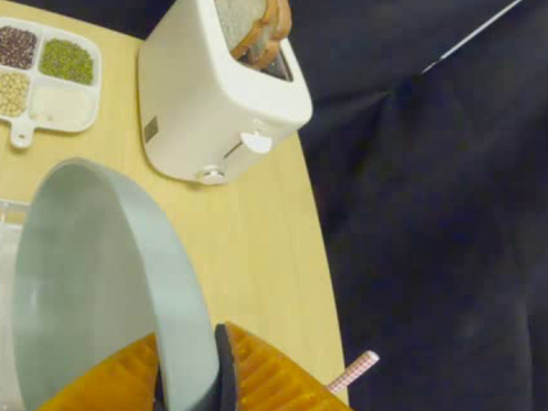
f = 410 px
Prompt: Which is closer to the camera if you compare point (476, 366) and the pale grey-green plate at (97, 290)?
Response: pale grey-green plate at (97, 290)

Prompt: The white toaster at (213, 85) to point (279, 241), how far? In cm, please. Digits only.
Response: 29.8

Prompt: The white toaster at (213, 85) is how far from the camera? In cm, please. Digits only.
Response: 37.9

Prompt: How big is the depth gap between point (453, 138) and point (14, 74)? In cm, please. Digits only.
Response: 45.5

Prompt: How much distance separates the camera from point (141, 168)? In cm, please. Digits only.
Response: 48.7

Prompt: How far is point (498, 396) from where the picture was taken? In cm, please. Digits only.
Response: 63.2

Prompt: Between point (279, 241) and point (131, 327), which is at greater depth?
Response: point (279, 241)

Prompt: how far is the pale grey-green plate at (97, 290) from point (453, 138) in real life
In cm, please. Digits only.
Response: 83.8

